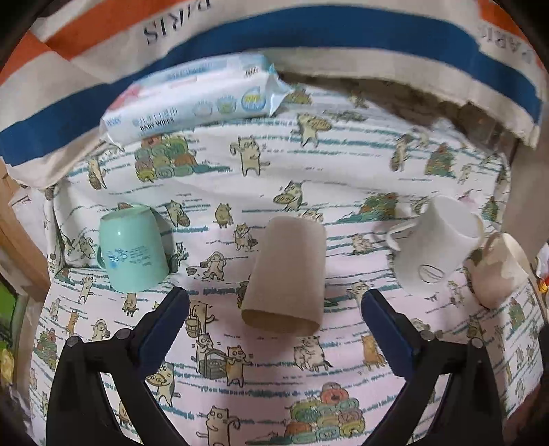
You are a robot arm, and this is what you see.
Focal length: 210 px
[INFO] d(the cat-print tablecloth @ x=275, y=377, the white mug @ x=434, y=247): 206 millimeters
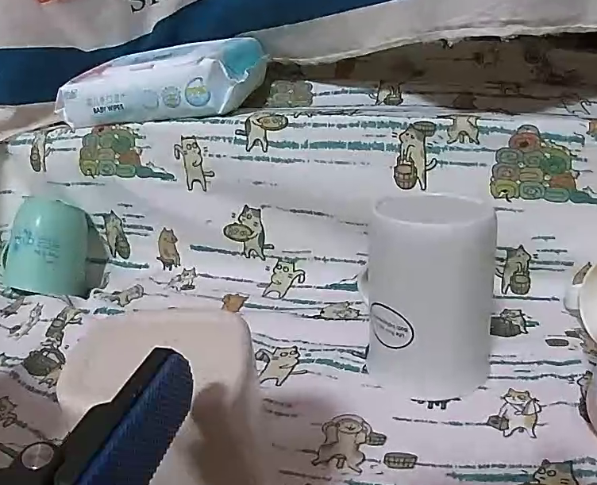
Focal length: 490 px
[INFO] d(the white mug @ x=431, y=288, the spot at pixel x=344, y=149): 174 millimeters
